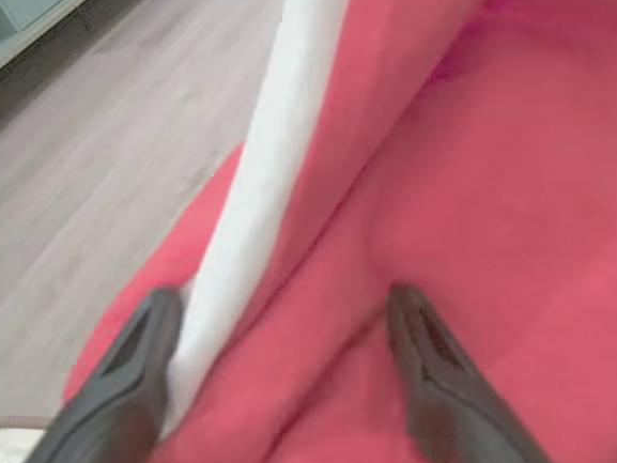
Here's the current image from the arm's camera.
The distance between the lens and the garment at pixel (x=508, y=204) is 102 millimeters.
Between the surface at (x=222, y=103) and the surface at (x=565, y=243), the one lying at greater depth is the surface at (x=222, y=103).
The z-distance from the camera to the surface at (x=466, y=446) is 71 millimeters.
